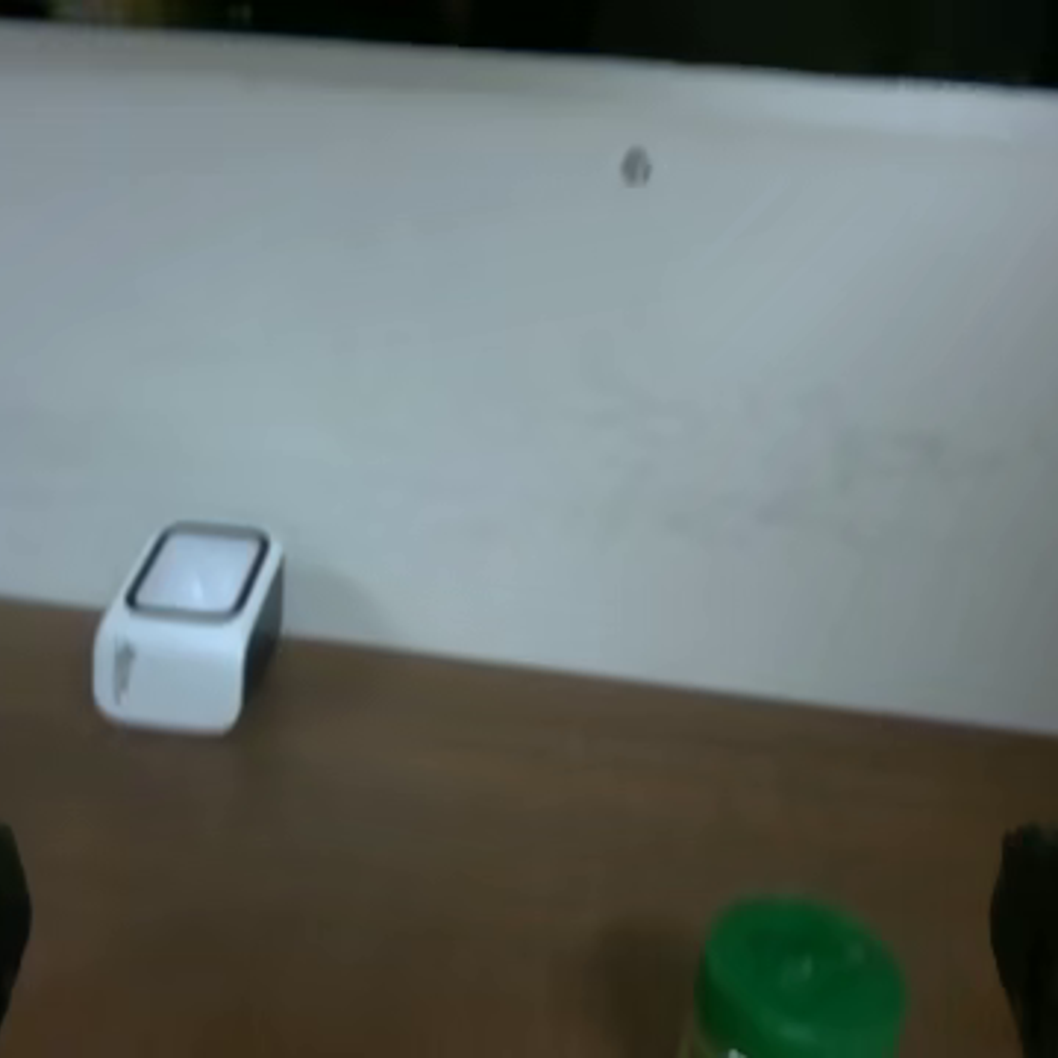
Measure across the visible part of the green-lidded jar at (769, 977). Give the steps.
True size ≈ 6.7 cm
Opposite edges: (697, 977), (900, 977)
Apparent size = 900 - 697 = 203 px
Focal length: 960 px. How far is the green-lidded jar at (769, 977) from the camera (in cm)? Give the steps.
Depth = focal length * true size / apparent size = 960 * 6.7 / 203 = 31.7 cm
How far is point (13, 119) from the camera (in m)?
0.596
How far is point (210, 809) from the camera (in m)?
0.499
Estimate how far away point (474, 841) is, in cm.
49.4
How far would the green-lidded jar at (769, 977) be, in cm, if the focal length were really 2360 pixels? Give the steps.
Depth = focal length * true size / apparent size = 2360 * 6.7 / 203 = 77.9 cm
